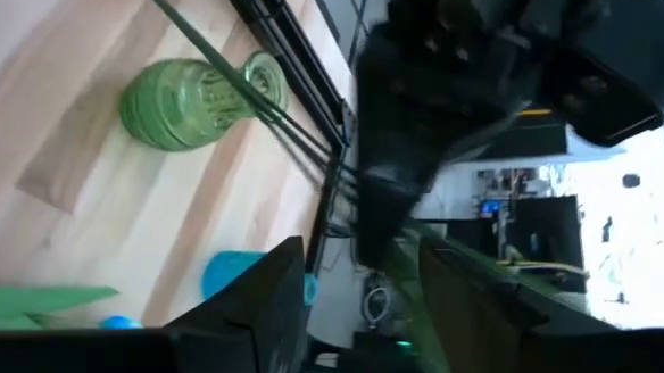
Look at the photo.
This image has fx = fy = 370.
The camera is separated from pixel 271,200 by 48 centimetres.
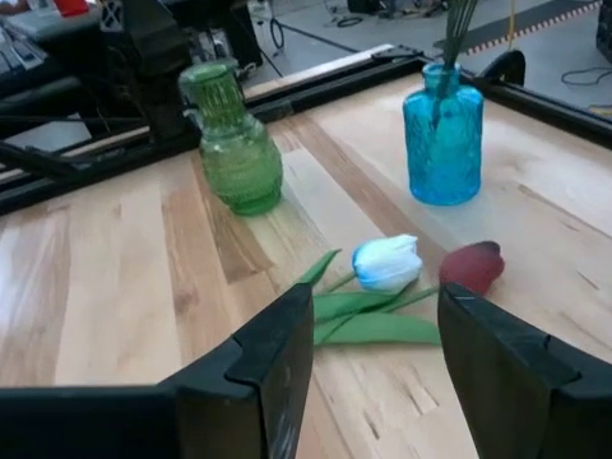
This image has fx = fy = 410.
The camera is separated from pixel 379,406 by 22 centimetres.
